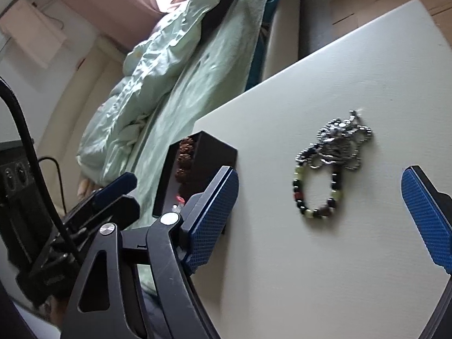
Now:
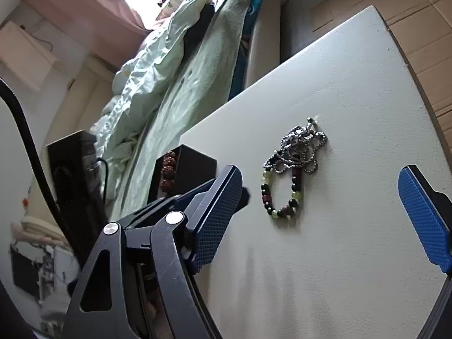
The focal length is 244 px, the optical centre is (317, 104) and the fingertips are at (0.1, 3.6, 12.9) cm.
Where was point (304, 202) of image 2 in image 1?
[344, 203]
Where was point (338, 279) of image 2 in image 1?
[381, 287]
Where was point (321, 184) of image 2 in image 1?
[366, 183]
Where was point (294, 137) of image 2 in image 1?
[337, 131]
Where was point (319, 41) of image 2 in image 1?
[360, 30]
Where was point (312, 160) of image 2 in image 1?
[355, 156]
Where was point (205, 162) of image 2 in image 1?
[226, 150]
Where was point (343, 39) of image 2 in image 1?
[387, 31]
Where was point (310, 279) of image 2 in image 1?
[348, 286]
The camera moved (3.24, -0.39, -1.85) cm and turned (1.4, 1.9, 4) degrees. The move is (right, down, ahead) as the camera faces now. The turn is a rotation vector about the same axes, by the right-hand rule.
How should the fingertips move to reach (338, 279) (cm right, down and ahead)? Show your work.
In image 1: (381, 287)
Lens distortion: too large to triangulate
Depth by eye ≈ 14.3 cm
Right of the camera ≈ 1.5 cm
Down from the camera ≈ 12.7 cm
Offset = (right, down, depth) − fingertips = (1.5, 12.7, 14.3) − (0.1, 3.6, 12.9) = (1.4, 9.1, 1.4) cm
Between the fingers? no
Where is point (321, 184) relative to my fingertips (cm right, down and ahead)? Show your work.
In image 1: (366, 183)
Lens distortion: small
With the camera's turn undone = (366, 183) rotated by (-1.4, -1.9, -4) degrees = (364, 186)
Disparity in x = 364 − 321 = 43 px
Pixels from centre = 364 − 317 = 47 px
Depth = (focal length × move right − pixels from centre × move ahead) ÷ disparity = (244 × 3.24 − 47 × (-1.85)) ÷ 43 = (790.56 − (-86.95)) ÷ 43 = 877.51 ÷ 43 = 20.4 cm
Right of the camera ≈ 0.4 cm
Down from the camera ≈ 6.9 cm
Offset = (right, down, depth) − fingertips = (0.4, 6.9, 20.4) − (0.1, 3.6, 12.9) = (0.3, 3.3, 7.5) cm
Between the fingers? no
